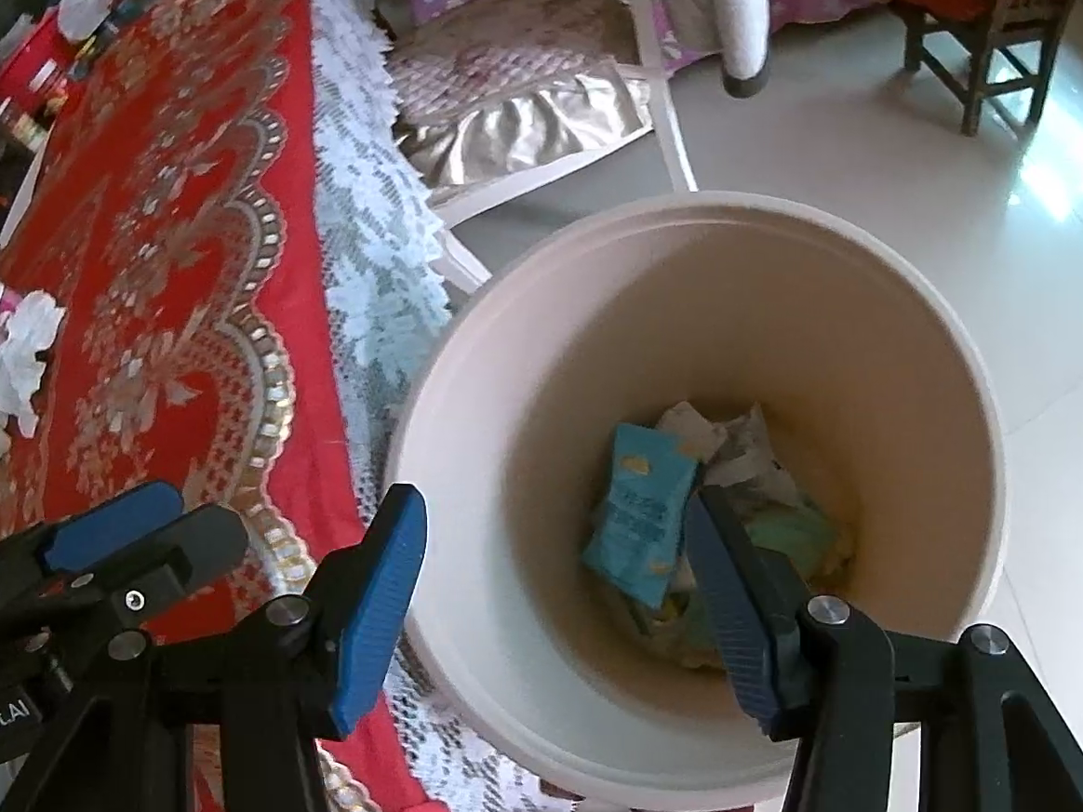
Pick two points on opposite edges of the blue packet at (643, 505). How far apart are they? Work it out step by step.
Actual size: about 11.5 cm
Edges: (621, 592), (663, 432)
Size in pixels = sqrt((663 - 621)^2 + (592 - 432)^2) = 165 px
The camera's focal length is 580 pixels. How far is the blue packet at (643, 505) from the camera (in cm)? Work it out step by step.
Depth = focal length * actual size / size in pixels = 580 * 11.5 / 165 = 40.4 cm
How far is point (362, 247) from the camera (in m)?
0.38
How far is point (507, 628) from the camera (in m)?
0.28
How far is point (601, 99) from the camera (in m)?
0.71
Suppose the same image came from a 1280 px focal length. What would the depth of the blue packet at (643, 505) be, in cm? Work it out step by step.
Depth = focal length * actual size / size in pixels = 1280 * 11.5 / 165 = 89.2 cm
